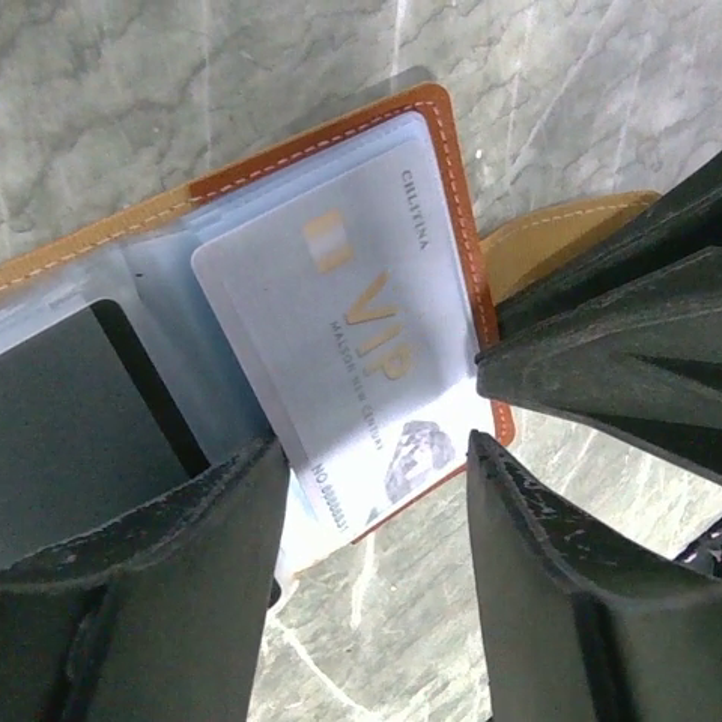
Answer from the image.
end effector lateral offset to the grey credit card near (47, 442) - 0.05 metres left
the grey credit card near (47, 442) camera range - 0.10 metres
